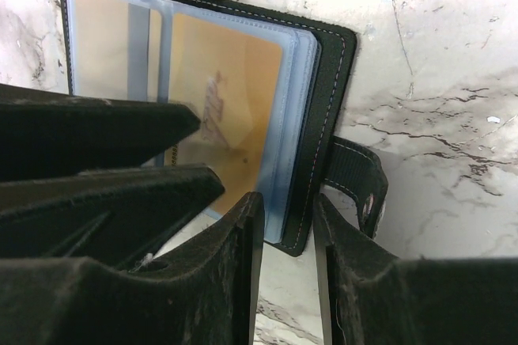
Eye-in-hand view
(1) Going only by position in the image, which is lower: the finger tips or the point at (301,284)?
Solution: In the image, the point at (301,284) appears lower than the finger tips.
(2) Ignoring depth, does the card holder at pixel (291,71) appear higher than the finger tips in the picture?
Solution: Yep.
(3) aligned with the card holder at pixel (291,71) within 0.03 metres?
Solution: nope
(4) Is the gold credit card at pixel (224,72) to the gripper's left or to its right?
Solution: Left, judging by the image.
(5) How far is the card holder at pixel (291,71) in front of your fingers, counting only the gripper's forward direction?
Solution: That'd be 0.028 metres.
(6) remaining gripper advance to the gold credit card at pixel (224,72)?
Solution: Close to 0.037 metres.
